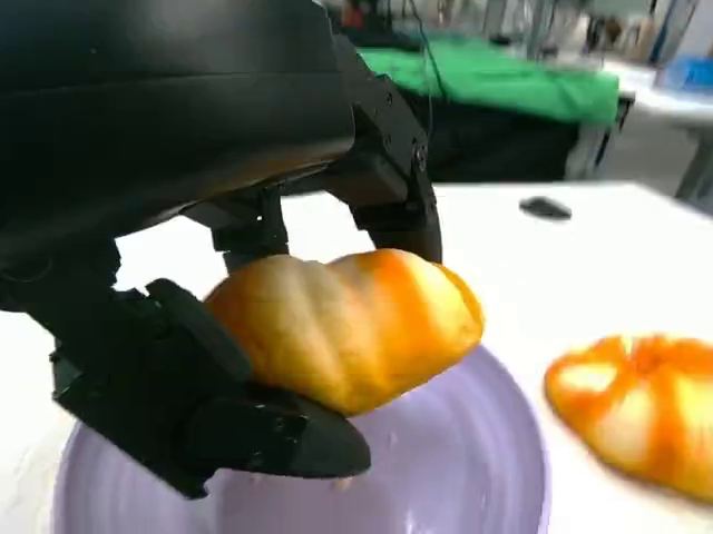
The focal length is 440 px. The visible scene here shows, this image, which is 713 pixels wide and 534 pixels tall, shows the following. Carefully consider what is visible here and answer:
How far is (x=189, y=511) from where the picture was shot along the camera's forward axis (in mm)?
177

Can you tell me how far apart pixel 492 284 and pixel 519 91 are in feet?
1.70

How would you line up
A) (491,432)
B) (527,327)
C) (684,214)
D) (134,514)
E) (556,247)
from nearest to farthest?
(134,514)
(491,432)
(527,327)
(556,247)
(684,214)

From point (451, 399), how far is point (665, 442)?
0.10 m

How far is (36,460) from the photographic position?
7.65 inches

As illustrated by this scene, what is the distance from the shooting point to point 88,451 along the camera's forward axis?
17.9 cm

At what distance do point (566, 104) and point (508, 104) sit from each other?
10.0 centimetres

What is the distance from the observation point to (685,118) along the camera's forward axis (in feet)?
2.61

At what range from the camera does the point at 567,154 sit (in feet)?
2.54

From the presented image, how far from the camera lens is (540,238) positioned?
1.416 feet

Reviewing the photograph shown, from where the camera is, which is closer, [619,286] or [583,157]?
[619,286]

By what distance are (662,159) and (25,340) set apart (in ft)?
3.23

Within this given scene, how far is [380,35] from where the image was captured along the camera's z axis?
1.00 m

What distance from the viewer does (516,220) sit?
46.3cm

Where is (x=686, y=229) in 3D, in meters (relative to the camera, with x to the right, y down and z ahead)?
(0.358, -0.043, 0.479)

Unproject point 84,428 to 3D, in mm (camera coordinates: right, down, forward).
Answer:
(-118, 68, 183)

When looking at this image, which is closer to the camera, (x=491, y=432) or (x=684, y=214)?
(x=491, y=432)

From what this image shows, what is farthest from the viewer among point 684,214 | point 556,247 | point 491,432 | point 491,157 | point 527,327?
point 491,157

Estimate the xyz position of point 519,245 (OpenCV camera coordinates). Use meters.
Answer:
(0.149, -0.022, 0.416)

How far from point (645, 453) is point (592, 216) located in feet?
1.17

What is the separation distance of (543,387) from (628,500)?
0.07 meters

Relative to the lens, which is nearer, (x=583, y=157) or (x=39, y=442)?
(x=39, y=442)

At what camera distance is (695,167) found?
0.82 m
